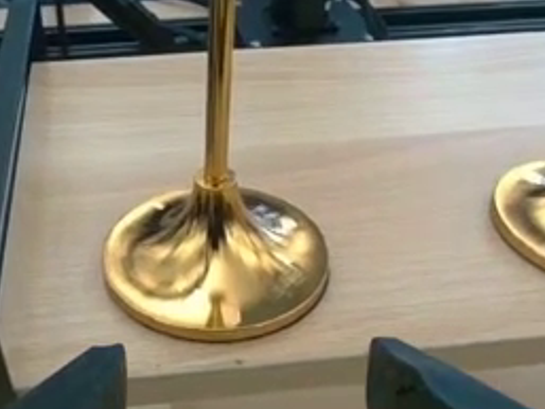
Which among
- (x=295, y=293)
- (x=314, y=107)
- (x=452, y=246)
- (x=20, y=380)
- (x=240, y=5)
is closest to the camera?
(x=20, y=380)

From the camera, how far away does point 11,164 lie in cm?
19.7

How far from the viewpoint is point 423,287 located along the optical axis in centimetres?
20.9

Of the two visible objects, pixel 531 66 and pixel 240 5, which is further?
pixel 240 5

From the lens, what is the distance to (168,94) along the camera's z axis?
30.3 centimetres

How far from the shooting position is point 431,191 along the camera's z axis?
0.25 m

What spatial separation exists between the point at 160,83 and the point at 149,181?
0.08 m

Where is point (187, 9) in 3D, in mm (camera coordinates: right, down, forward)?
(-96, -213, 764)

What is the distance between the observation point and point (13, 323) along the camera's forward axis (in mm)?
185

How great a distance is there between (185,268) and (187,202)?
0.03m

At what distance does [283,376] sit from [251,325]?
0.64 inches

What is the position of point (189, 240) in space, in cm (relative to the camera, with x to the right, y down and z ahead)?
(-2.4, 1.0, 19.6)

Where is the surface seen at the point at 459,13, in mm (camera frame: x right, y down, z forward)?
(190, -197, 756)

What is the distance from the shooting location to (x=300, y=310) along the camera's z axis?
0.634 ft

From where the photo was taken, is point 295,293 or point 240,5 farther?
point 240,5

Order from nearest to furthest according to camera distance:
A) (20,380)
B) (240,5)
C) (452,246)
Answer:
(20,380), (452,246), (240,5)

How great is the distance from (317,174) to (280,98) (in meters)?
0.06

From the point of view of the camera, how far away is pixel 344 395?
36.3 cm

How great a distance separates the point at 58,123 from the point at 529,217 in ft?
0.59

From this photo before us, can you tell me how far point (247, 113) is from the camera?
0.29 m

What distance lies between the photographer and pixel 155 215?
213 mm

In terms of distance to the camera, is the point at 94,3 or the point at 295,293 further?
the point at 94,3

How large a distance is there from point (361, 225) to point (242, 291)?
5.8 cm
